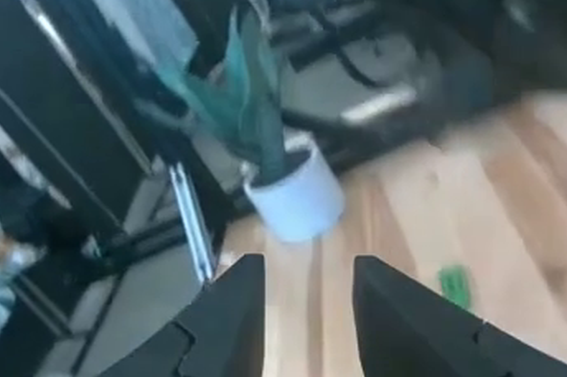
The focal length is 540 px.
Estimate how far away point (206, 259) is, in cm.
65.1
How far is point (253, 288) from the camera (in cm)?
8.8
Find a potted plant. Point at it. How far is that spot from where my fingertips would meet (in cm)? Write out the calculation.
Where the fingertips would meet: pixel (311, 274), depth ≈ 10.9 cm
Potted plant: pixel (292, 186), depth ≈ 56.9 cm
Ahead = object depth - fingertip depth = 56.9 - 10.9 = 46.0 cm
Right of the fingertips ≈ 2.5 cm
Down from the fingertips ≈ -1.5 cm
Total distance = √(ahead² + right² + down²) = √(46.0² + 2.5² + (-1.5)²) = 46.1 cm
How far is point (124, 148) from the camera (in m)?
3.787
